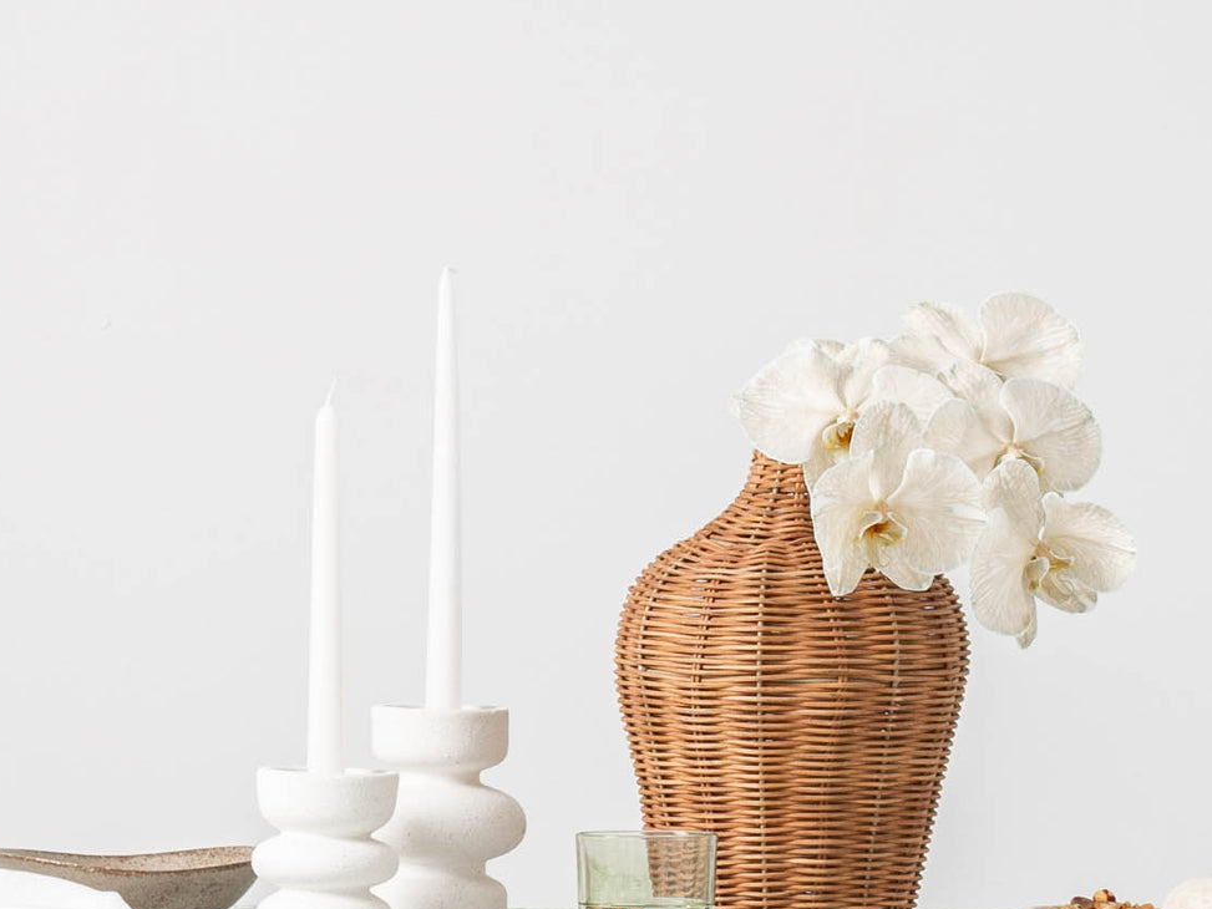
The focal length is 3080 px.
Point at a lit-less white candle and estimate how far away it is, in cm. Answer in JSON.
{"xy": [445, 519], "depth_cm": 201.0}
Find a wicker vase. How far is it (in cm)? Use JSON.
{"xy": [792, 727], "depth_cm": 204.1}
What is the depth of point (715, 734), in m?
2.060
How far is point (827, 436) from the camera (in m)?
1.989
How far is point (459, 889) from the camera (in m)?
2.025
